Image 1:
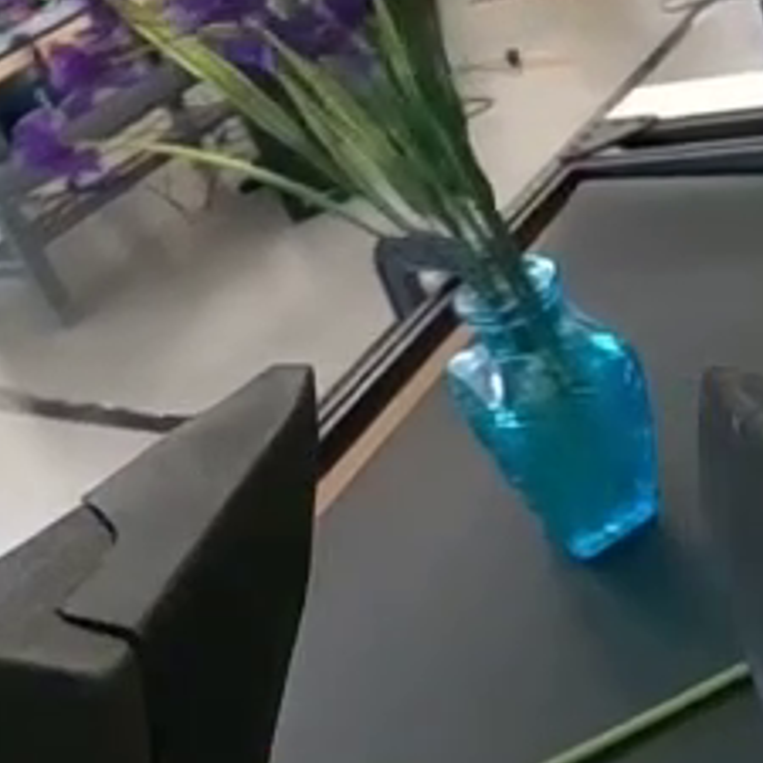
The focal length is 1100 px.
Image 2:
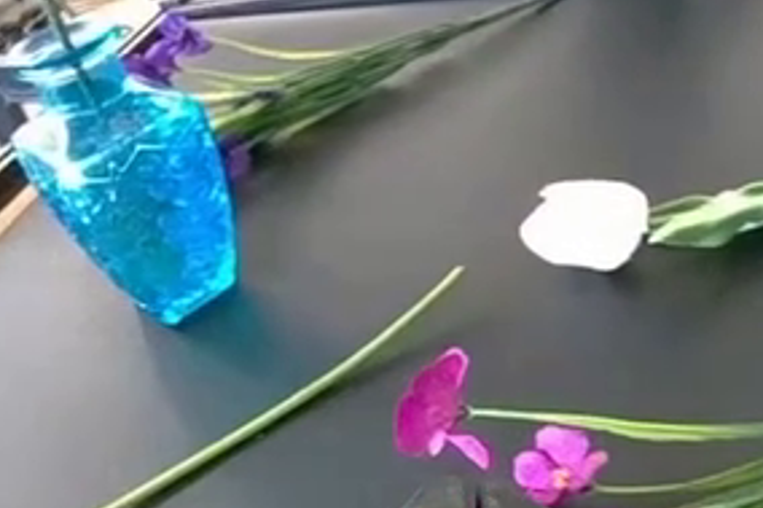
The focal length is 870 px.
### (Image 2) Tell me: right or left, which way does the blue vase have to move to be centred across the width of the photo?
Right.

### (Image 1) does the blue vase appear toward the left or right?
Right.

